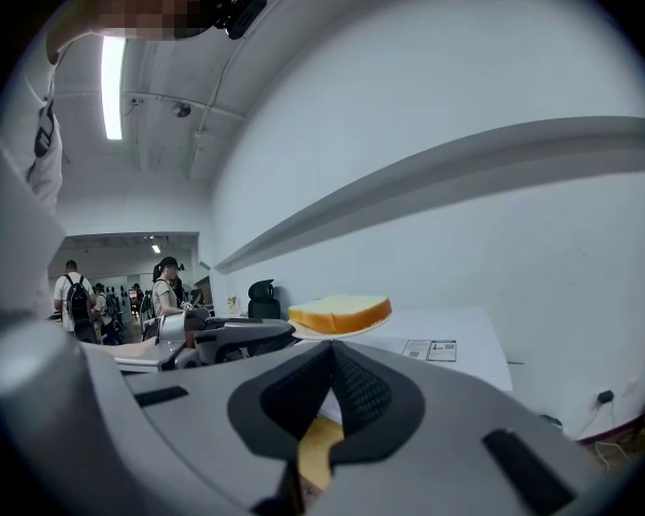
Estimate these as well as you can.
Of the point at (x=421, y=352) and the point at (x=209, y=184), which sits deeper in the scene? Use a full sentence.

Between the point at (x=421, y=352) and the point at (x=209, y=184), the more distant from the lens is the point at (x=209, y=184).

Of the point at (x=286, y=243) and the point at (x=196, y=296), which sits deeper in the scene? Use a full sentence.

Between the point at (x=286, y=243) and the point at (x=196, y=296), the more distant from the lens is the point at (x=196, y=296).

Of the point at (x=303, y=159) and the point at (x=413, y=241), which sits deeper in the scene? Use a full sentence.

Between the point at (x=303, y=159) and the point at (x=413, y=241), the more distant from the lens is the point at (x=303, y=159).

The point at (x=428, y=223) is how far from the camera? (Unit: centimetres) A rough figure will do. Use a full sentence.

The range from the camera to the point at (x=428, y=223) is 57 centimeters.

